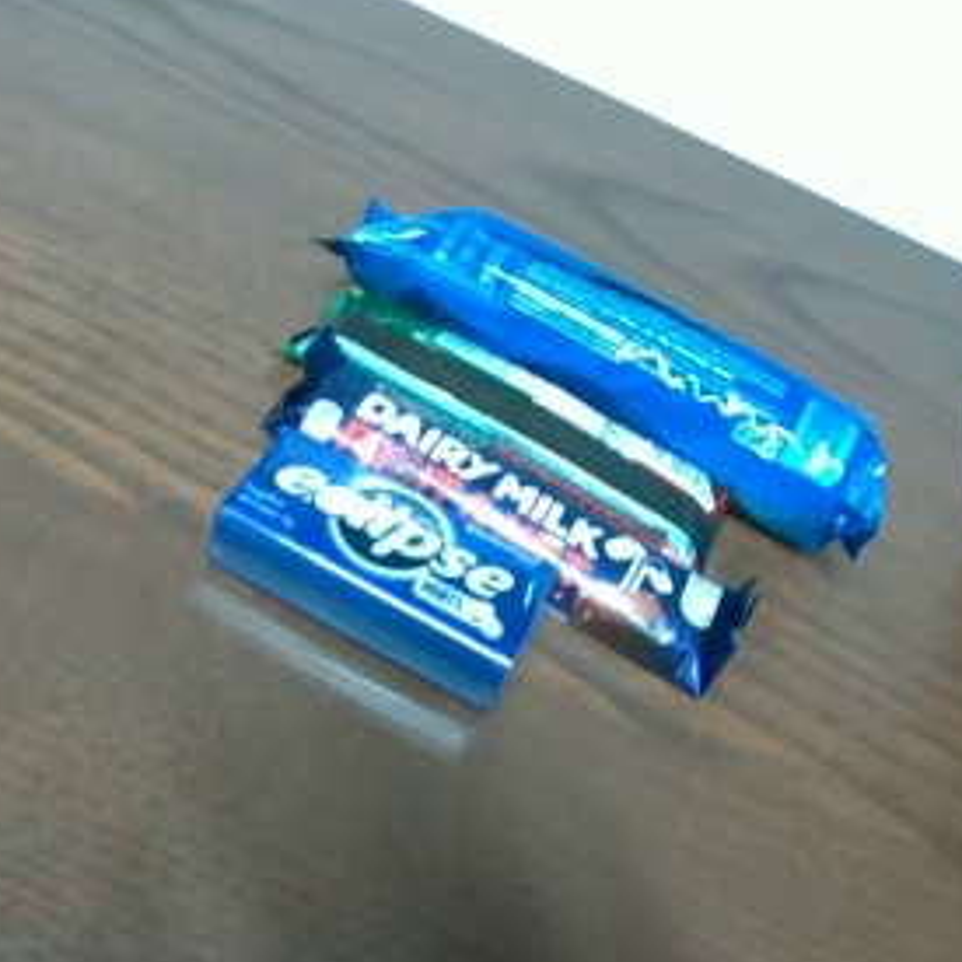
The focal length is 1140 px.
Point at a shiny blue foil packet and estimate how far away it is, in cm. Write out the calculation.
Location: (460, 264)
Edges: (371, 203), (882, 513)
Size in pixels = sqrt((882 - 371)**2 + (513 - 203)**2) = 598 px
True size ~ 18.3 cm
Distance = focal length * true size / size in pixels = 1140 * 18.3 / 598 = 34.9 cm
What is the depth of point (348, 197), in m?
0.402
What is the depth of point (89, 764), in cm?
23.6
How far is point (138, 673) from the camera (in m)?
0.253
